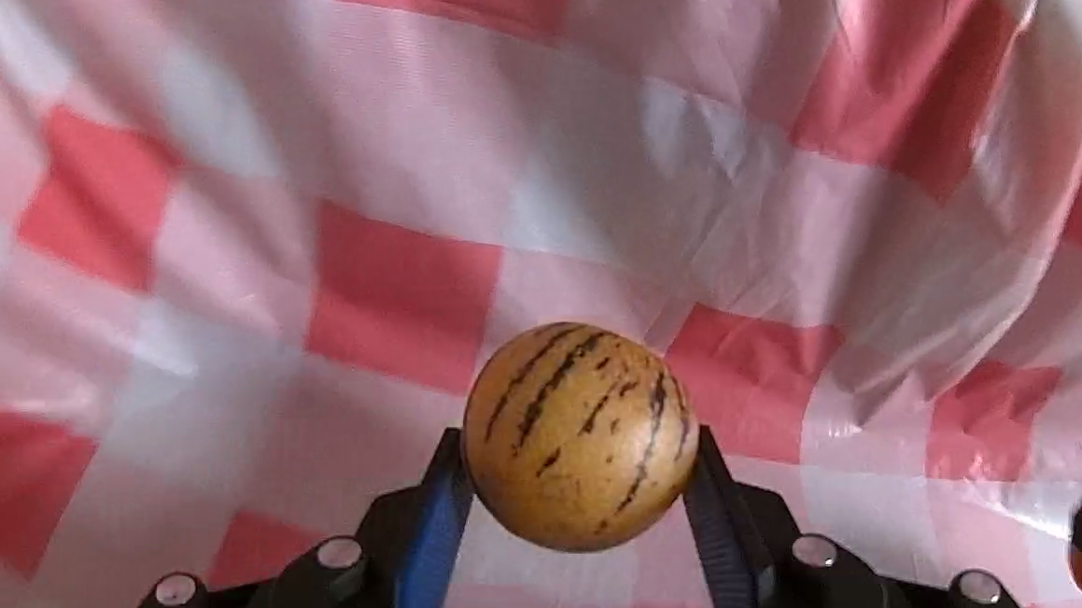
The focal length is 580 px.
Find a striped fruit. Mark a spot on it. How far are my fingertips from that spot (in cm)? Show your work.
Where the fingertips would meet: pixel (582, 453), depth ≈ 13.1 cm
Striped fruit: pixel (580, 431), depth ≈ 9.4 cm
Ahead = object depth − fingertip depth = 9.4 − 13.1 = -3.7 cm
Right of the fingertips ≈ 0.0 cm
Down from the fingertips ≈ -1.4 cm
Total distance = √(ahead² + right² + down²) = √((-3.7)² + 0.0² + (-1.4)²) = 4.0 cm
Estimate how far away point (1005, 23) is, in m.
0.093
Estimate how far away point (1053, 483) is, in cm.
17.7
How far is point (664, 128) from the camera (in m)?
0.126
